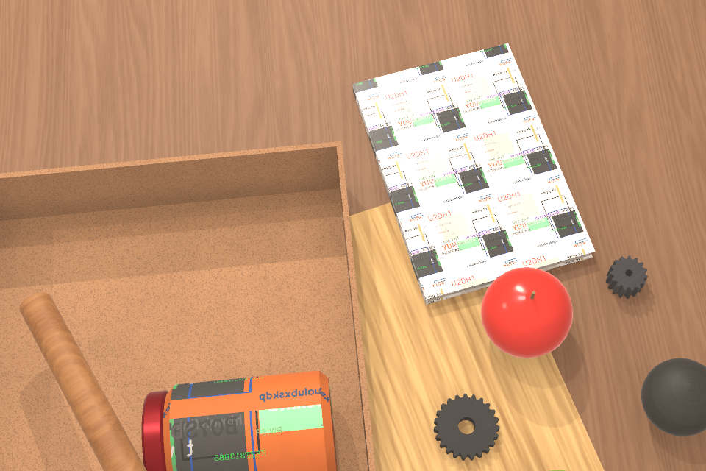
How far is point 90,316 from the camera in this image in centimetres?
86.2

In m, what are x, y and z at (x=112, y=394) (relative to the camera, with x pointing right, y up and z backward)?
(-0.184, -0.121, -0.835)

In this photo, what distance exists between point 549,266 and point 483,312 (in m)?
0.09

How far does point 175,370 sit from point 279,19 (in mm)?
334

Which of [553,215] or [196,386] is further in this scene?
[553,215]

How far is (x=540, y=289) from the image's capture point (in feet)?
2.62

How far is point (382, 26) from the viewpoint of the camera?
97.2 centimetres

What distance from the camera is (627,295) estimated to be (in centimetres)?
85.7

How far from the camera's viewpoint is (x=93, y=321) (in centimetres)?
85.9

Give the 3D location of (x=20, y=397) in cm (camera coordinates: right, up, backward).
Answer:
(-25.4, -12.4, -83.6)

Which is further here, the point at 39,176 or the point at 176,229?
the point at 176,229

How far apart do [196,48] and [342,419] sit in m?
0.36

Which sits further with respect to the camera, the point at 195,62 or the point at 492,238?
the point at 195,62

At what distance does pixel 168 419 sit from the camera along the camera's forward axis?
0.74 m

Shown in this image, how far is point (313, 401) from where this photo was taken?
0.74 meters

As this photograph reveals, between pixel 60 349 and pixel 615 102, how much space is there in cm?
50.0

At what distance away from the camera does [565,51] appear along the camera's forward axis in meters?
0.96

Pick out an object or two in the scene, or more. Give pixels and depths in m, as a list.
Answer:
- ball (676,397): 0.774 m
